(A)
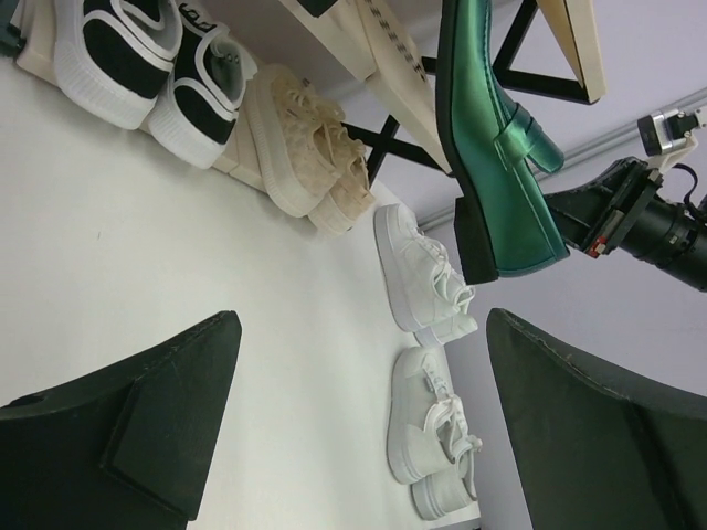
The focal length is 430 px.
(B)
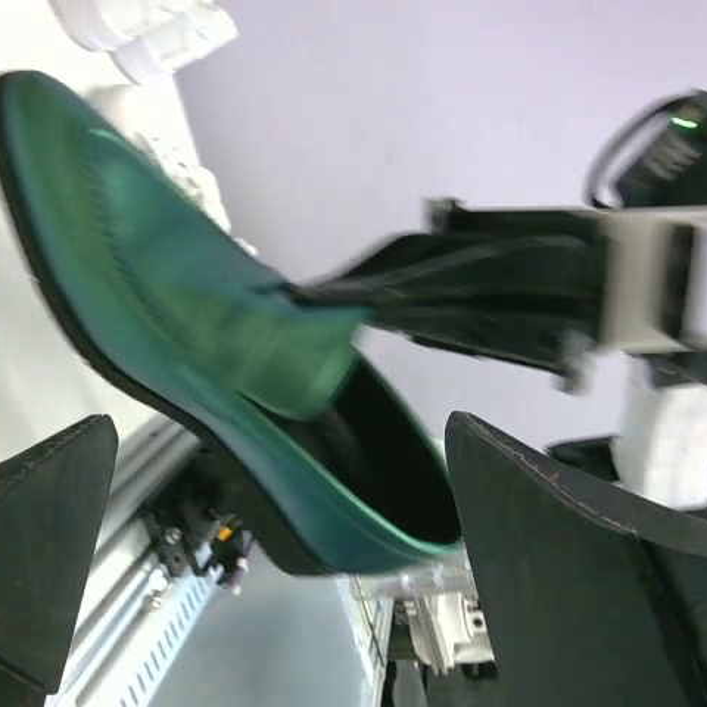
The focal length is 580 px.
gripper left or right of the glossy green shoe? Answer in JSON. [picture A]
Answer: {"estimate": "left"}
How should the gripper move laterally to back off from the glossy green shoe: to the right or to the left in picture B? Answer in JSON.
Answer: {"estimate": "right"}
